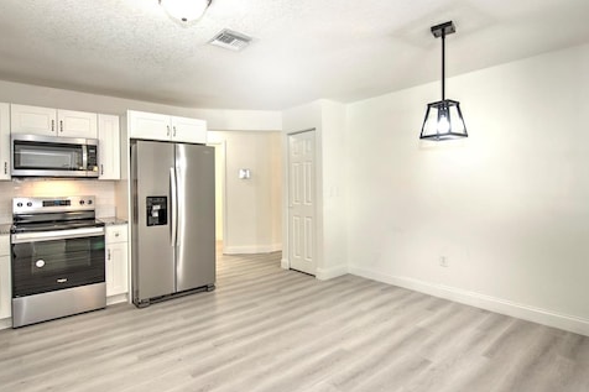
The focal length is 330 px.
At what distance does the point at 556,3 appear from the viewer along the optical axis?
2262mm

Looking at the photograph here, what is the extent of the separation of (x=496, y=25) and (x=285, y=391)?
299cm

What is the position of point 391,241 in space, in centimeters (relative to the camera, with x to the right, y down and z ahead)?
(124, 59, 447)

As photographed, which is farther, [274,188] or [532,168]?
[274,188]

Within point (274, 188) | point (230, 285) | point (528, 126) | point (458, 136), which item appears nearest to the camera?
point (458, 136)

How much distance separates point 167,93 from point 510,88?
12.4 feet

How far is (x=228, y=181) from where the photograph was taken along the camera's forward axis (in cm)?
669

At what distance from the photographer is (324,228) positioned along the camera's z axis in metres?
4.70

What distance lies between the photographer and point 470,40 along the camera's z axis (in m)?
2.80

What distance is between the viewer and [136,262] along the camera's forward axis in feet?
11.9

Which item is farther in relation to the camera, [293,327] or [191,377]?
[293,327]

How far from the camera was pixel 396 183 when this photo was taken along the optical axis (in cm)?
437

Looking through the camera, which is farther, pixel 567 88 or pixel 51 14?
pixel 567 88

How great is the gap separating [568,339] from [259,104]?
13.6ft

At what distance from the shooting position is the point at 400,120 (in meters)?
4.28

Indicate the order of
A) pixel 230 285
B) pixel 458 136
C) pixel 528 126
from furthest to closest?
pixel 230 285 → pixel 528 126 → pixel 458 136

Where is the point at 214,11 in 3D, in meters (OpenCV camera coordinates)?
(-0.54, -1.24, 2.16)

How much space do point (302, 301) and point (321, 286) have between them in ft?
1.99

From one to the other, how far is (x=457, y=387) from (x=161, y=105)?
14.8 ft

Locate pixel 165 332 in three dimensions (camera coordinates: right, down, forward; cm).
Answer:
(-118, 123, 301)

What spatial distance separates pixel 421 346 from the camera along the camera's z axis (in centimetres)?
283

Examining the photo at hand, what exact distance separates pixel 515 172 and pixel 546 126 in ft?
1.57

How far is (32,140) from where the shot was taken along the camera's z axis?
3186 millimetres
